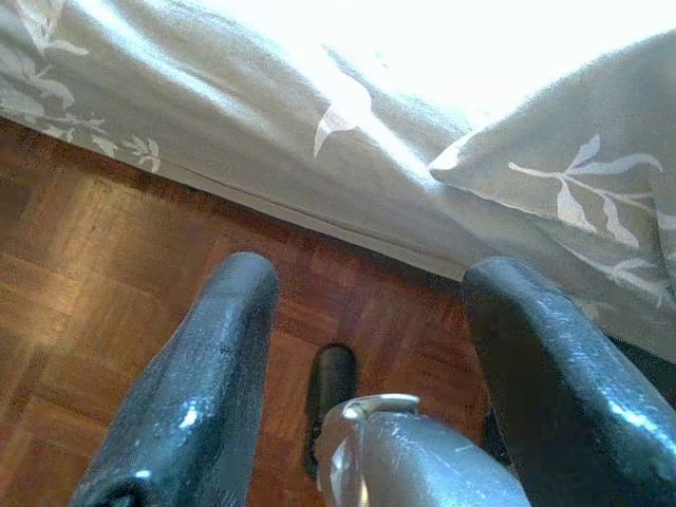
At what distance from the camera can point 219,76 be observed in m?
0.267

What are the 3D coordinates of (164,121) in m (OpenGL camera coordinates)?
(-0.131, 0.099, -0.319)

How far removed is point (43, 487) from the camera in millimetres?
631

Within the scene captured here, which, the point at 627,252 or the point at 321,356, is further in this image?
the point at 321,356

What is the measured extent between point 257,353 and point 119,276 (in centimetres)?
66.0

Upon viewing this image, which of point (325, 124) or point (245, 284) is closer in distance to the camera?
point (245, 284)

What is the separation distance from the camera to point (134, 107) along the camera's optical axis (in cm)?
31.4

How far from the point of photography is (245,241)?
2.199 feet

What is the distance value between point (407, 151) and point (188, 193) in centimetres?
49.3

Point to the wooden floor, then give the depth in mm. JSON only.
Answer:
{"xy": [128, 274], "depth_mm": 655}

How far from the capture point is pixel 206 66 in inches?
10.42

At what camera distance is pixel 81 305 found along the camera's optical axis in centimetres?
64.8

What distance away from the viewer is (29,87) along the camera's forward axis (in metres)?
0.350

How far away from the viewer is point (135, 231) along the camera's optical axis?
65.9 centimetres

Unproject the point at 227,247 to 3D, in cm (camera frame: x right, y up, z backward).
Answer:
(-17.4, 1.0, -66.3)

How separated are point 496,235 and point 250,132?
179 mm

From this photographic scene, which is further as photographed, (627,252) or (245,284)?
(627,252)

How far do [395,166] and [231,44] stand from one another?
0.123 meters
